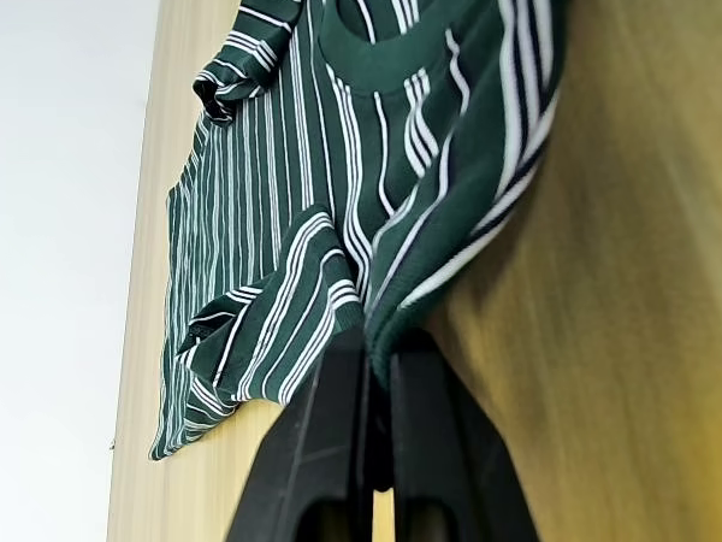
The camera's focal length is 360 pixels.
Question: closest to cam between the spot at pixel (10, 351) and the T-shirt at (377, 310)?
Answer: The T-shirt at (377, 310)

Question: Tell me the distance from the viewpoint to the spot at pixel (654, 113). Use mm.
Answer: Around 77 millimetres

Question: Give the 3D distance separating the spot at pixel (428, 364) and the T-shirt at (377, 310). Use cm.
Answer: Around 1.8 centimetres

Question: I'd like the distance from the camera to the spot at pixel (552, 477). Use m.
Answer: Around 0.080 metres

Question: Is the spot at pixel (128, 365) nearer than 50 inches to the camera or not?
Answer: Yes

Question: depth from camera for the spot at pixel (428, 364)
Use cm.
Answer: Around 6.8 centimetres

